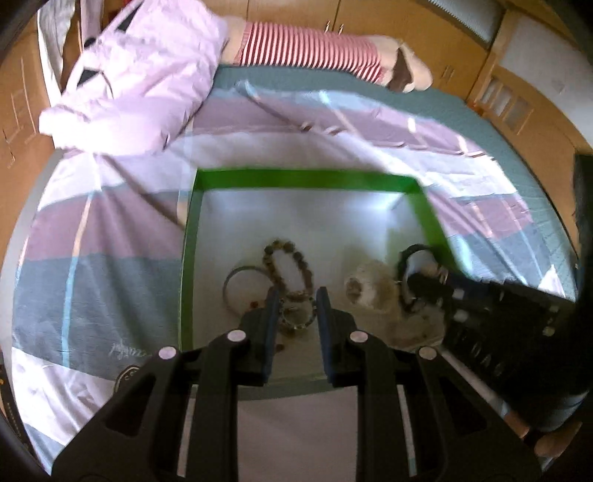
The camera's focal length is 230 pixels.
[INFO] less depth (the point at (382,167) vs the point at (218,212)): point at (218,212)
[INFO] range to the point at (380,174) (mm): 263
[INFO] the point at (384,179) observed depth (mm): 270
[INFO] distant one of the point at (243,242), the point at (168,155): point at (168,155)
